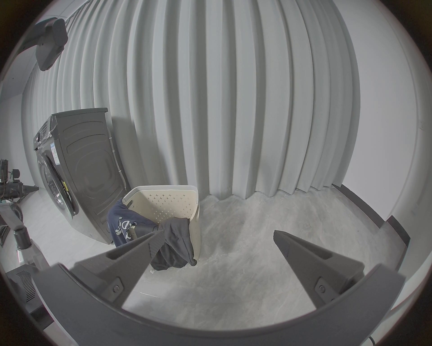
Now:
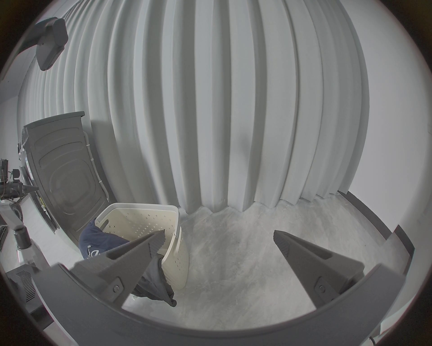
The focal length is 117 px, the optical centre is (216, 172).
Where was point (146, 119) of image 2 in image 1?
[166, 117]
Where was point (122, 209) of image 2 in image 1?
[146, 191]
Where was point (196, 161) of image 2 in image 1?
[206, 154]
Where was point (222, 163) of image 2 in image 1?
[228, 155]
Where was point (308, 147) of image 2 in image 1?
[301, 143]
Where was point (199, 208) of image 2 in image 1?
[207, 196]
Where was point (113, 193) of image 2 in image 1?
[129, 183]
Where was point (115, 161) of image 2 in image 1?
[132, 154]
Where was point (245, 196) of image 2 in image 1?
[248, 184]
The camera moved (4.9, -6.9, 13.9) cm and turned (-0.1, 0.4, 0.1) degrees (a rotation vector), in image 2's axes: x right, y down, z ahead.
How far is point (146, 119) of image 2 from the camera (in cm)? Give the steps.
Match in image 1: (166, 117)
Lens distortion: too large to triangulate
Depth ≈ 55.5 cm
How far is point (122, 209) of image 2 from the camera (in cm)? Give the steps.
Match in image 1: (146, 191)
Lens distortion: too large to triangulate
Depth ≈ 45.4 cm
